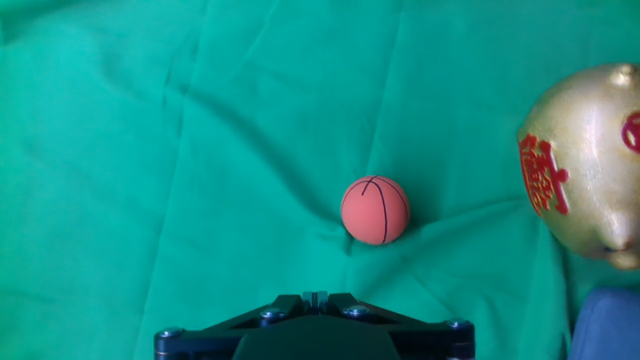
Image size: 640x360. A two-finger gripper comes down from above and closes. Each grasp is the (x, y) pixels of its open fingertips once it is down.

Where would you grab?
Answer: [[353, 249], [394, 168]]

